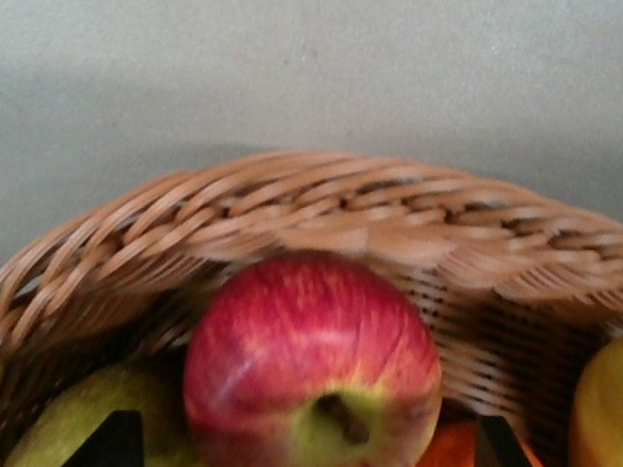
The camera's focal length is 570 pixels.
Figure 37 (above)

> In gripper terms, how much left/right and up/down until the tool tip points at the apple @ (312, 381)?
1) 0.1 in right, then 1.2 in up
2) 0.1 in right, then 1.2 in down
1) 0.1 in right, then 1.2 in up
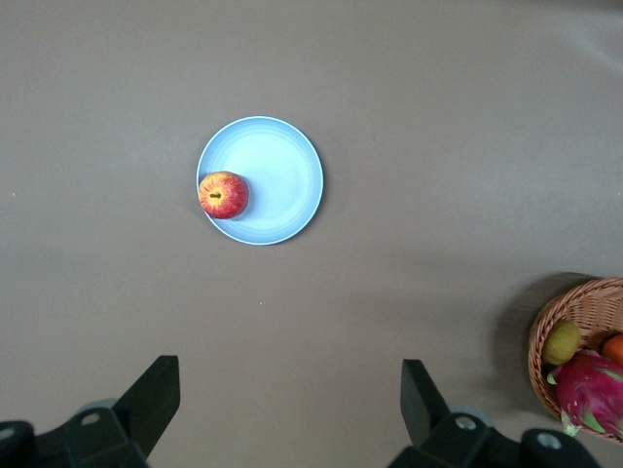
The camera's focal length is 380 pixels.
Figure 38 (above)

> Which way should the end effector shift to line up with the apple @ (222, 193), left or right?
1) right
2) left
2) left
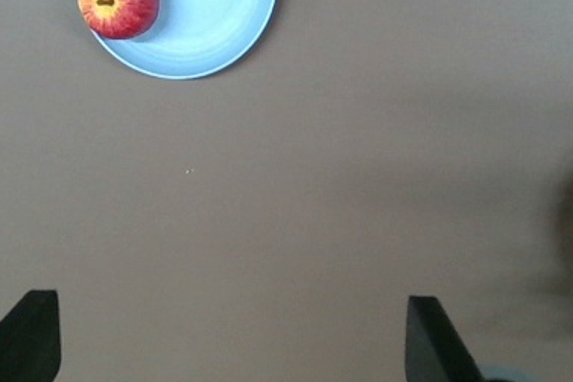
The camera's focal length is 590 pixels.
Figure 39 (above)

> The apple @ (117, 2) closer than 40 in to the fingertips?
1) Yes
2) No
1) Yes
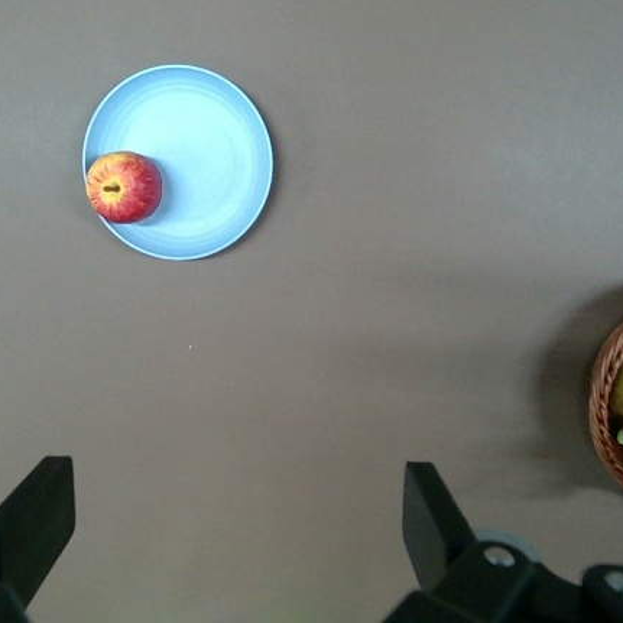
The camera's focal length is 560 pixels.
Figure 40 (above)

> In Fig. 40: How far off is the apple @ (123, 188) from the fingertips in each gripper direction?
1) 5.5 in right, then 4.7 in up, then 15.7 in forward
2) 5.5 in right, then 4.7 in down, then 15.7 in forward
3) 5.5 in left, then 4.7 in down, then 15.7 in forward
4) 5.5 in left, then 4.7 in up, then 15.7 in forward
4) 5.5 in left, then 4.7 in up, then 15.7 in forward
